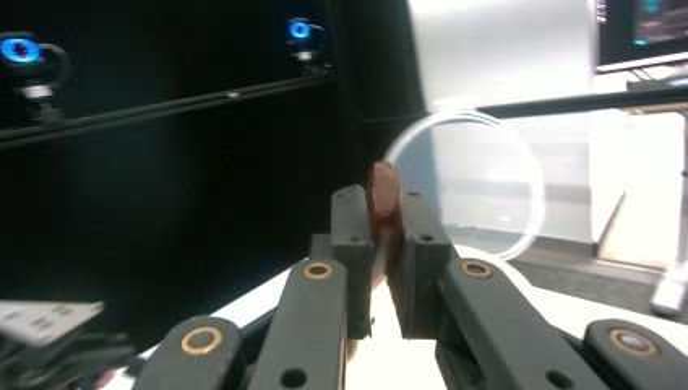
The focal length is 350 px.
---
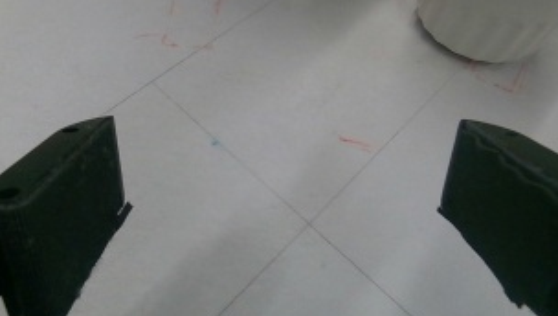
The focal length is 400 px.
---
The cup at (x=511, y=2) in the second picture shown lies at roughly 16.4 centimetres from the camera.
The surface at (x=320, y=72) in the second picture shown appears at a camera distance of 18.7 centimetres.
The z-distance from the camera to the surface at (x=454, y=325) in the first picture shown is 7.2 centimetres.
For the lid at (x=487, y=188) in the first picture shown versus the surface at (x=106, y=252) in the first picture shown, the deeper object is the surface at (x=106, y=252) in the first picture shown.
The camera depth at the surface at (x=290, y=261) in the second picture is 14.1 centimetres.
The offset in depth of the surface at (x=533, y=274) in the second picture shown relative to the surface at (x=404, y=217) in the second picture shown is -8.3 centimetres.
